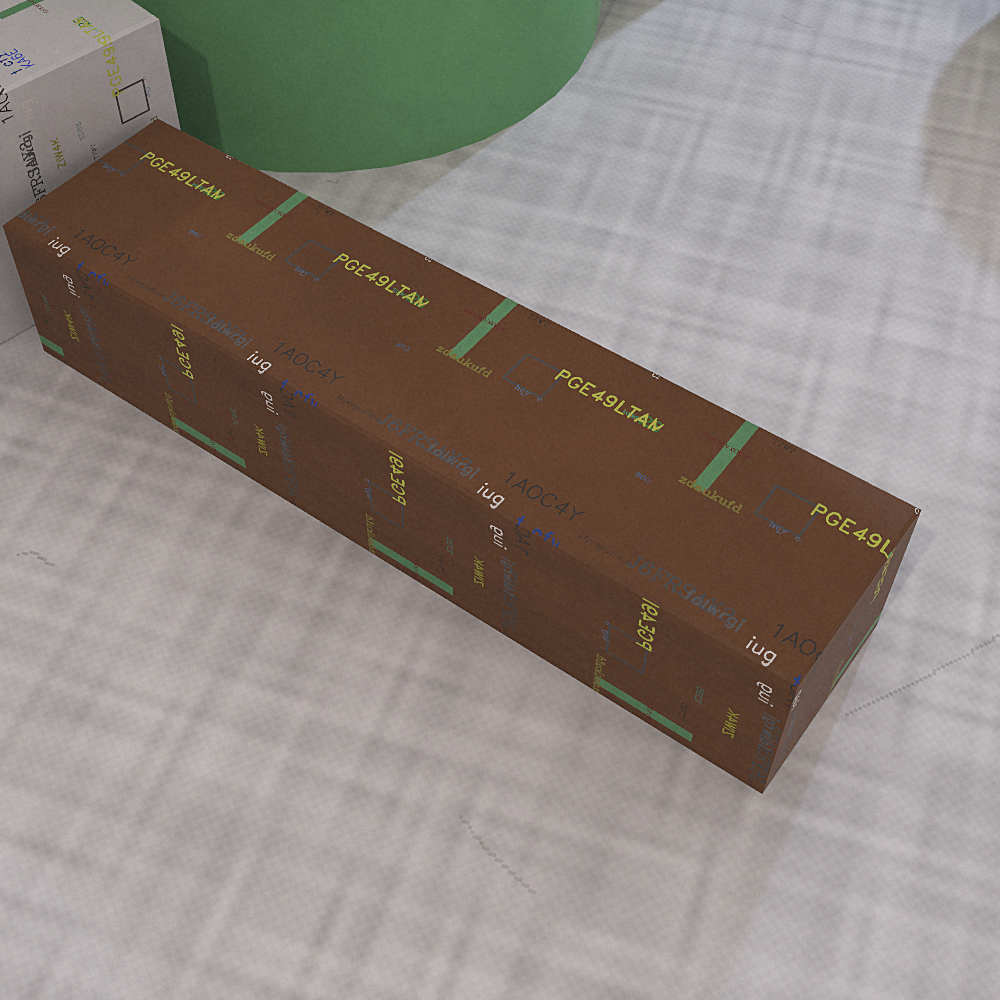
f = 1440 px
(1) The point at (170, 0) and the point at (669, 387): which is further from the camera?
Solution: The point at (170, 0).
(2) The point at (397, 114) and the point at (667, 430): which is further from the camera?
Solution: The point at (397, 114).
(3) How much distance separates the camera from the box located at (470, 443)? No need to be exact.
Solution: 0.27 metres.
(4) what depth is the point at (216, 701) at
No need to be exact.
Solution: 0.28 metres.
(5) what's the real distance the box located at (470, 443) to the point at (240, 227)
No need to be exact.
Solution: 0.08 metres.
